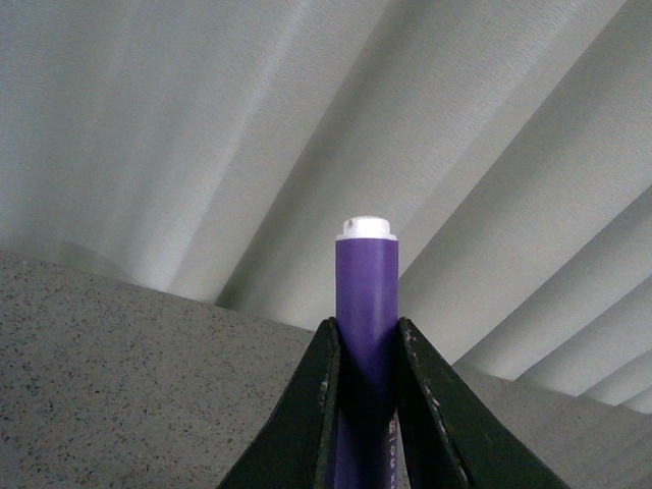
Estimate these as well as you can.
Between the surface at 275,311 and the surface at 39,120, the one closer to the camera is the surface at 39,120.
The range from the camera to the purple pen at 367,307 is 3.5 inches.
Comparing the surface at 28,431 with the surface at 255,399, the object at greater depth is the surface at 255,399.
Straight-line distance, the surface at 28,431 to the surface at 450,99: 13.1 inches.
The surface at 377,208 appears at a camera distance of 13.5 inches.
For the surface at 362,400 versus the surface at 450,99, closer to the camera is the surface at 362,400.
